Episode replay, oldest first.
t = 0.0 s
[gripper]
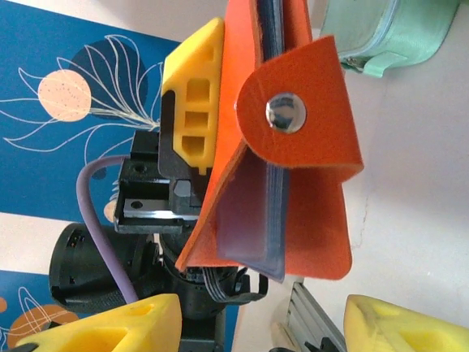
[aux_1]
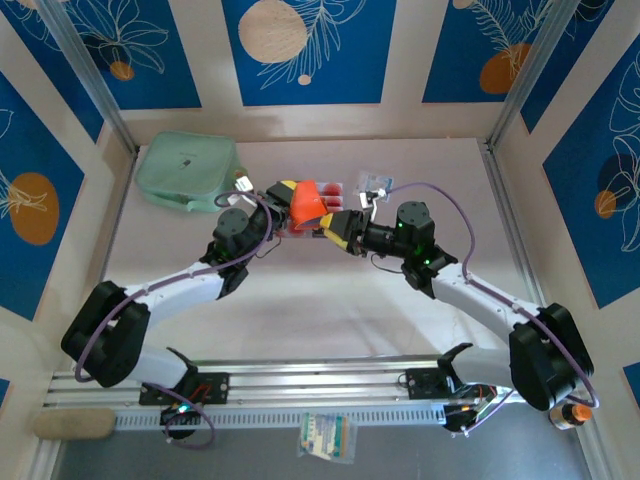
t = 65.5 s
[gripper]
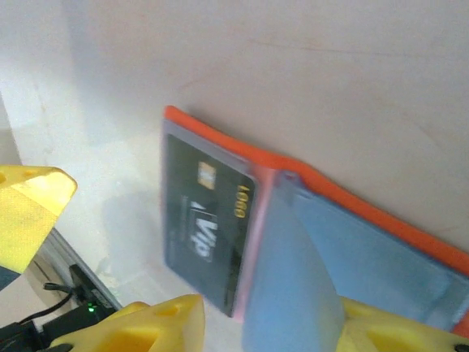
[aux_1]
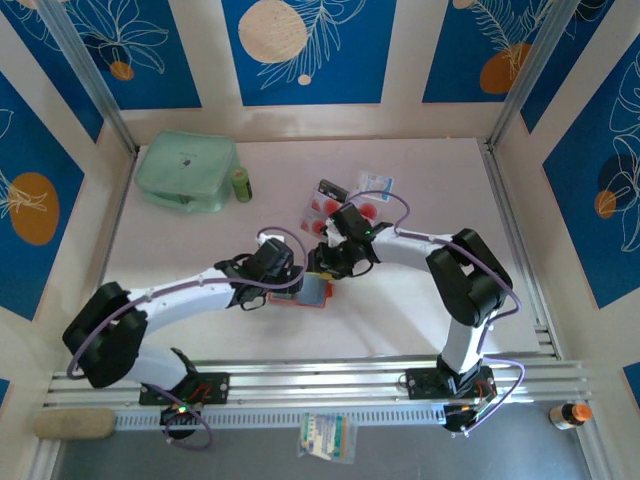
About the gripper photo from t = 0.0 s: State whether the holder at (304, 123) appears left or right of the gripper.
Right
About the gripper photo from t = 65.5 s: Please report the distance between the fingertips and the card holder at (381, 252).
Roughly 4 centimetres
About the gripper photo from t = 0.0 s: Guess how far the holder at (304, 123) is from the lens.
Roughly 8 centimetres
